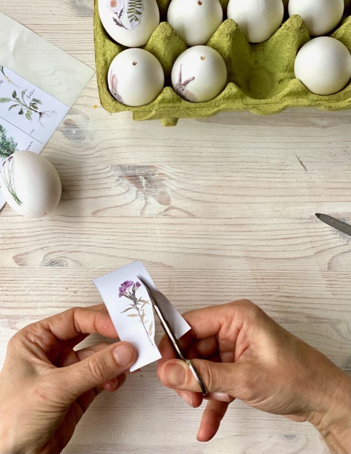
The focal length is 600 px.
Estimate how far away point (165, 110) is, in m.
0.457
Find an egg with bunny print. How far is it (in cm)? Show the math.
Location: (135, 77)
Edges: (134, 49), (136, 106)
Span in pixels = √((136 - 134)² + (106 - 49)²) = 57 px
Actual span ≈ 4.3 cm
Depth = focal length · actual span / span in pixels = 600 · 4.3 / 57 = 45.3 cm
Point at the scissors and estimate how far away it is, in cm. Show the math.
Location: (172, 336)
Edges: (138, 275), (206, 394)
Span in pixels = √((206 - 138)² + (394 - 275)²) = 137 px
Actual span ≈ 9.5 cm
Depth = focal length · actual span / span in pixels = 600 · 9.5 / 137 = 41.6 cm
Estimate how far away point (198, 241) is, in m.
0.490
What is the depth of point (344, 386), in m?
0.428
